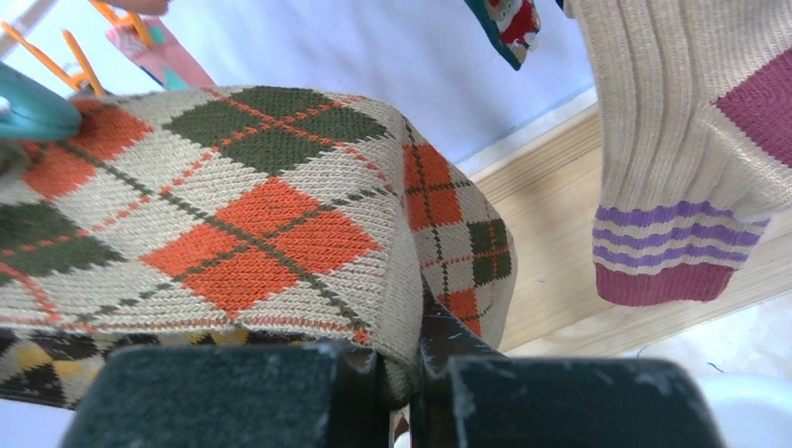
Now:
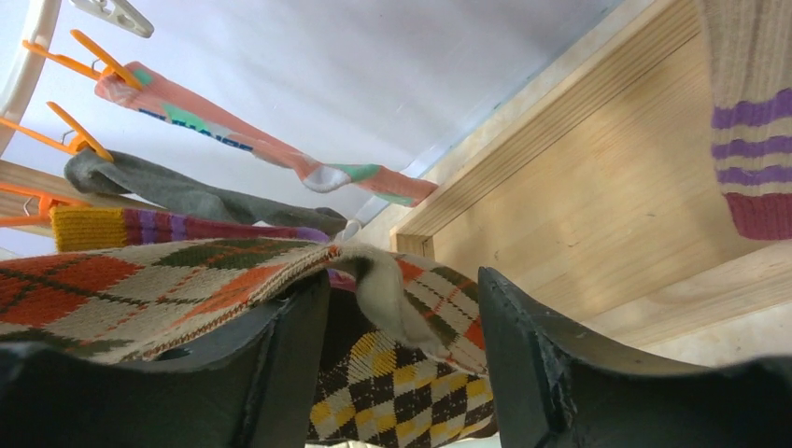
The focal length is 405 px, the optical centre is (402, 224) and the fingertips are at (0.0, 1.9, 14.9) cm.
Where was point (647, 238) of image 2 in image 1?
[540, 298]
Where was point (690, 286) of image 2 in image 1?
[574, 328]
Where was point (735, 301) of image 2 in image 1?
[602, 344]
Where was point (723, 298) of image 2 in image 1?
[595, 339]
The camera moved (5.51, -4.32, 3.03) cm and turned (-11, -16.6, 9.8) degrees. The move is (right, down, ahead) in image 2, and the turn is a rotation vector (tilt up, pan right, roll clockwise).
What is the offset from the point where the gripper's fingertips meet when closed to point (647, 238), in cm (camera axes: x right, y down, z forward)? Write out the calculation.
Match in image 1: (540, 298)
Lens distortion: small
With the camera's turn undone = (540, 298) rotated by (11, 16.6, -9.8) degrees = (693, 186)
Parallax in y = 186 - 238 = -52 px
Pixels from centre = 186 - 224 = -38 px
Depth = (focal length * move down - pixels from centre * move ahead) / parallax = (405 * (-4.32) - (-38) * 3.03) / (-52) = (-1749.6 - (-115.14)) / (-52) = -1634.46 / (-52) = 31.4 cm
Right of the camera: about 19.2 cm
Down from the camera: about 1.1 cm
Offset = (right, down, depth) - fingertips = (19.2, 1.1, 31.4) - (0.0, 1.9, 14.9) = (19.2, -0.8, 16.5) cm
Between the fingers? no
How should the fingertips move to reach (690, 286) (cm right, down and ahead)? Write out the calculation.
Match in image 1: (574, 328)
Lens distortion: small
With the camera's turn undone = (574, 328) rotated by (11, 16.6, -9.8) degrees = (742, 213)
Parallax in y = 213 - 286 = -73 px
Pixels from centre = 213 - 224 = -11 px
Depth = (focal length * move down - pixels from centre * move ahead) / parallax = (405 * (-4.32) - (-11) * 3.03) / (-73) = (-1749.6 - (-33.33)) / (-73) = -1716.27 / (-73) = 23.5 cm
Right of the camera: about 16.9 cm
Down from the camera: about 3.7 cm
Offset = (right, down, depth) - fingertips = (16.9, 3.7, 23.5) - (0.0, 1.9, 14.9) = (16.9, 1.8, 8.6) cm
Between the fingers? no
